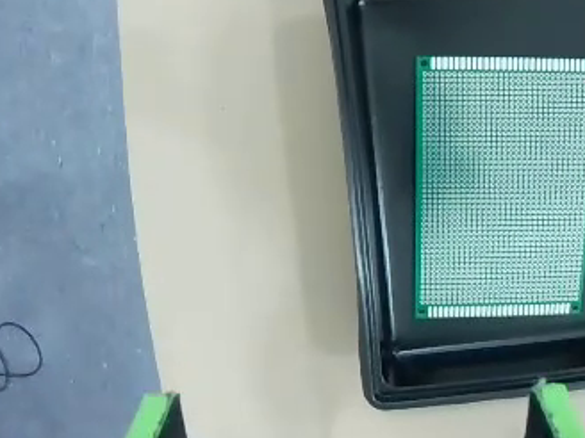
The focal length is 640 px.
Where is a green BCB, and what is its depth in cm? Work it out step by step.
Position in the image: (507, 184)
Opposite edges: (506, 57), (506, 316)
Apparent size = 316 - 57 = 259 px
Physical size: about 11.9 cm
Distance = focal length * physical size / apparent size = 640 * 11.9 / 259 = 29.4 cm
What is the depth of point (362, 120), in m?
0.25
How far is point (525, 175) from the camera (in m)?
0.28
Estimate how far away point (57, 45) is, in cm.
111.3
